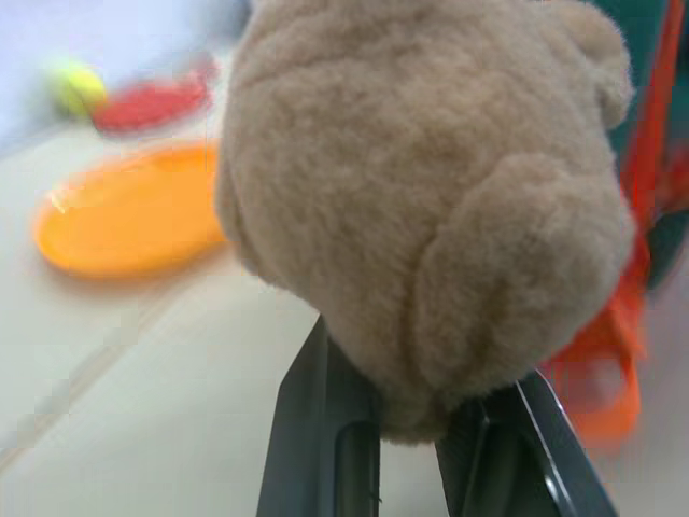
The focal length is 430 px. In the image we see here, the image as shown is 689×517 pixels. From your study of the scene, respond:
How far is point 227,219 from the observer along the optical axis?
0.072 m

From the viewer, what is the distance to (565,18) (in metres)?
0.068

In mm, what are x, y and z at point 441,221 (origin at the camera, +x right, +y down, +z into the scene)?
(12, -5, 53)

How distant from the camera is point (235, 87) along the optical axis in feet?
0.215

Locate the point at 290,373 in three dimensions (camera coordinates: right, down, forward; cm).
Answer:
(-0.8, 1.7, 6.4)

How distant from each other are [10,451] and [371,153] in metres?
0.272

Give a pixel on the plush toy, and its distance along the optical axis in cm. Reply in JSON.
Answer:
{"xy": [432, 195], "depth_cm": 5.3}

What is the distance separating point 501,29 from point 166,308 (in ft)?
0.927

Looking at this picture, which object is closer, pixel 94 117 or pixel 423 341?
pixel 423 341

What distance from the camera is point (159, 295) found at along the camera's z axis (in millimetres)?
302

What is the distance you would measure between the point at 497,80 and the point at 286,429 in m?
0.054

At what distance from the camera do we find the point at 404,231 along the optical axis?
0.053 meters

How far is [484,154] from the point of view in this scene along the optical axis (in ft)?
0.174

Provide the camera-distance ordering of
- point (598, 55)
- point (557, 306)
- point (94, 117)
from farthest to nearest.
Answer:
point (94, 117) → point (598, 55) → point (557, 306)

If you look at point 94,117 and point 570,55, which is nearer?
point 570,55

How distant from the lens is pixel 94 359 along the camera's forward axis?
26.3 cm

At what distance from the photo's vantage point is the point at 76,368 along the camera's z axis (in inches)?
10.18
